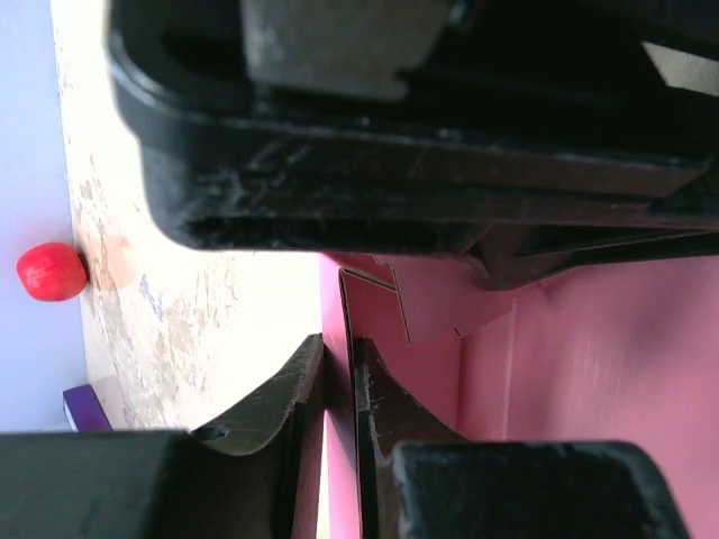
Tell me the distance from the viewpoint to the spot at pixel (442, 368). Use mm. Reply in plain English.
It's roughly 186 mm from the lens.
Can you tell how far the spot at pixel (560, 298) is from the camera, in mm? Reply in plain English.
It's about 160 mm away.
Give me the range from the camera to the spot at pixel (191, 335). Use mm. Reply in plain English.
The spot at pixel (191, 335) sits about 392 mm away.
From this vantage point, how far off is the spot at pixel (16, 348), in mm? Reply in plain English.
628 mm from the camera.
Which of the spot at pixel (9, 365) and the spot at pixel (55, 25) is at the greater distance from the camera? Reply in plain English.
The spot at pixel (9, 365) is further.
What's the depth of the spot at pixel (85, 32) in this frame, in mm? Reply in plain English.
It's 426 mm away.
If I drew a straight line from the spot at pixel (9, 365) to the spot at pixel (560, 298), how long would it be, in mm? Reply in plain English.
~767 mm
